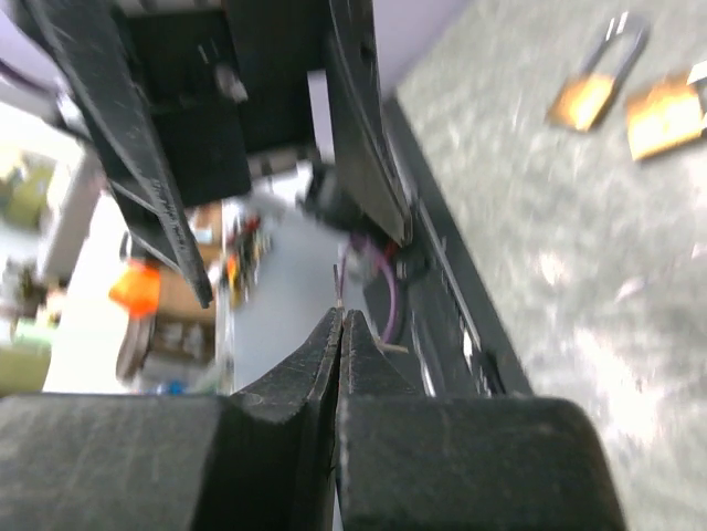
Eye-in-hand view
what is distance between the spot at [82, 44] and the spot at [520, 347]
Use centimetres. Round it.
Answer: 40 cm
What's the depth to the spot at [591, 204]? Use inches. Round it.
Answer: 16 in
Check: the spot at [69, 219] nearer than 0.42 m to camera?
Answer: No
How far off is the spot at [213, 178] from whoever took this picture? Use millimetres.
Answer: 206 mm
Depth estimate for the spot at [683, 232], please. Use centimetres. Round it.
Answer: 34 cm
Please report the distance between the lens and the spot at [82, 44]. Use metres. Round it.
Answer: 0.15 m
